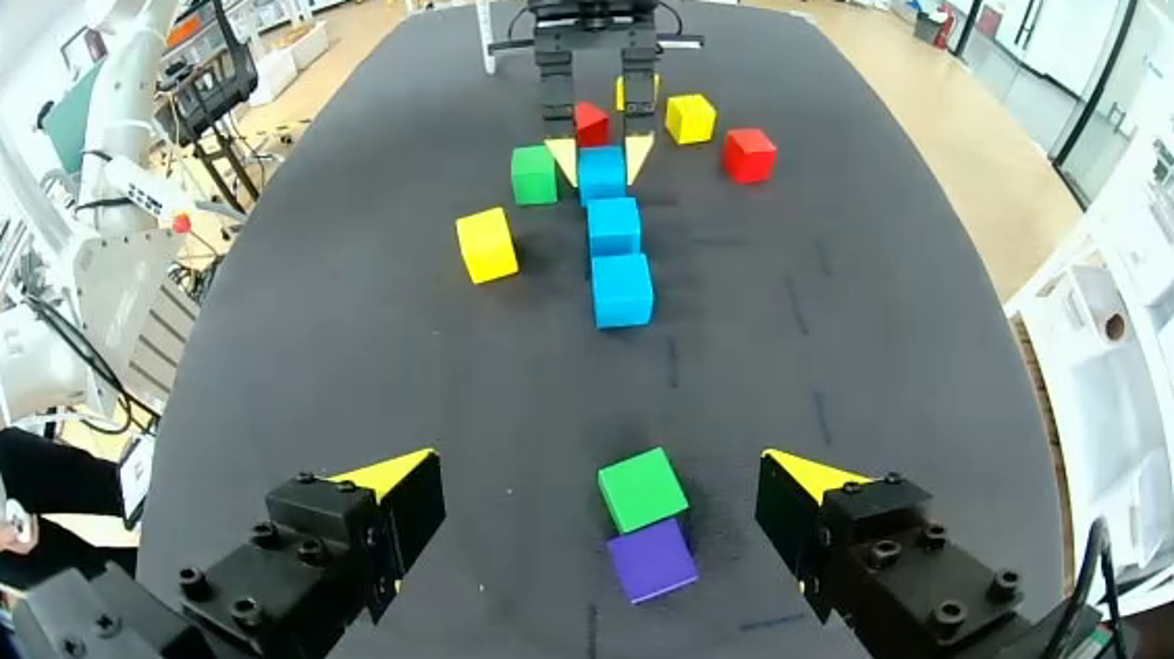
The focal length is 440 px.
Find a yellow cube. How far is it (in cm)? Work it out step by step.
Position in the image: (485, 233)
Endpoints: (461, 253), (511, 238)
Apparent size = sqrt((511 - 461)^2 + (253 - 238)^2) = 52 px
Actual size ≈ 3.1 cm
Depth = focal length * actual size / apparent size = 440 * 3.1 / 52 = 26.2 cm
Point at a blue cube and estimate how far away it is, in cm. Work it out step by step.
Position in the image: (624, 285)
Endpoints: (620, 257), (625, 325)
Apparent size = sqrt((625 - 620)^2 + (325 - 257)^2) = 68 px
Actual size ≈ 3.8 cm
Depth = focal length * actual size / apparent size = 440 * 3.8 / 68 = 24.6 cm
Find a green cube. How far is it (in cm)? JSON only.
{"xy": [641, 489], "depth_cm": 17.4}
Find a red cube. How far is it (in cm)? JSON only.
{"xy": [749, 152], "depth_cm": 30.1}
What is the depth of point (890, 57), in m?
2.414
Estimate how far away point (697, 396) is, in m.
0.229
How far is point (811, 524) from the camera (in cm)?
7.6
